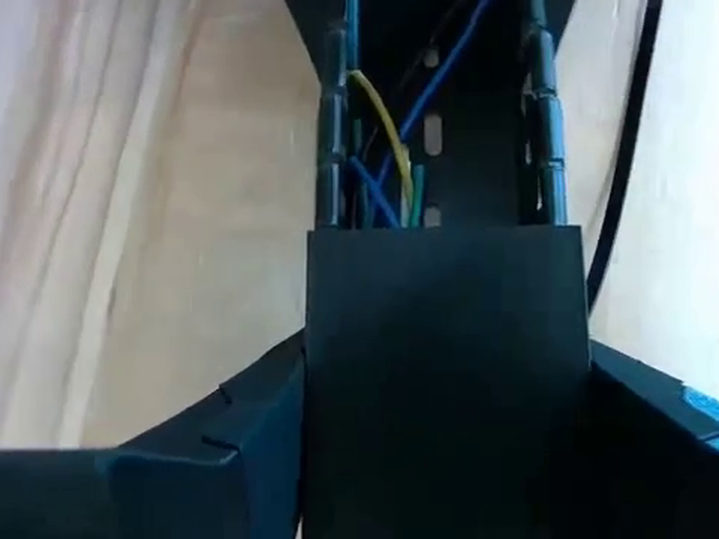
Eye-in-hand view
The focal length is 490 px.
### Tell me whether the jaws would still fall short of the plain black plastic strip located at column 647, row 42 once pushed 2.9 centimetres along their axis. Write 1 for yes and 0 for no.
1

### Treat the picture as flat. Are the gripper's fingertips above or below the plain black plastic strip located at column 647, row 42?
In the picture, the gripper's fingertips are below the plain black plastic strip located at column 647, row 42.

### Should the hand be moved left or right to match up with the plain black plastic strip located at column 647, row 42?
Going by the photo, right.

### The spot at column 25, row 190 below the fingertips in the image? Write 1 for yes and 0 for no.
0.

